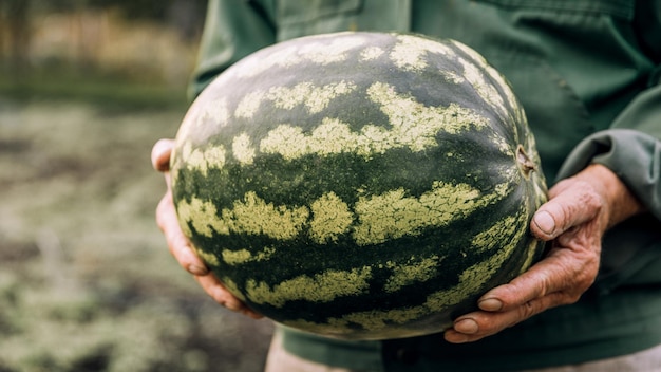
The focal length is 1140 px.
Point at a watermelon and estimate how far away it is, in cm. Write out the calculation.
Pixel: (358, 184)
Endpoints: (174, 174), (545, 193)
Apparent size = √((545 − 174)² + (193 − 174)²) = 371 px
True size ≈ 33.0 cm
Distance from the camera = focal length × true size / apparent size = 1140 × 33.0 / 371 = 101.4 cm
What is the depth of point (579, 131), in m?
1.166
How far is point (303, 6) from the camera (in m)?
1.274
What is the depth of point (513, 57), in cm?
116.8
